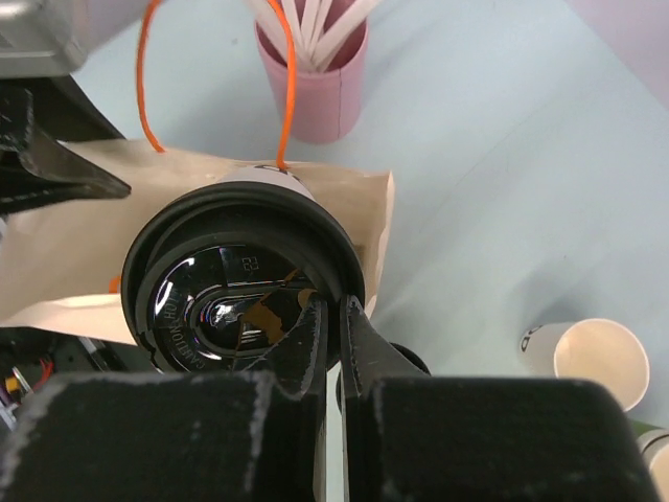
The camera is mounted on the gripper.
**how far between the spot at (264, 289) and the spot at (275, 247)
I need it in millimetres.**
19 millimetres

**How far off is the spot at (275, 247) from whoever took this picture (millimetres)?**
132 millimetres

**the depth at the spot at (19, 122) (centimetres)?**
14.7 centimetres

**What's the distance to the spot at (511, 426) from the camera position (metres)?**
0.031 metres

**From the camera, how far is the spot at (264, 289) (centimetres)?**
14.3 centimetres

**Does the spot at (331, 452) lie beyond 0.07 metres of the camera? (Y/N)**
Y

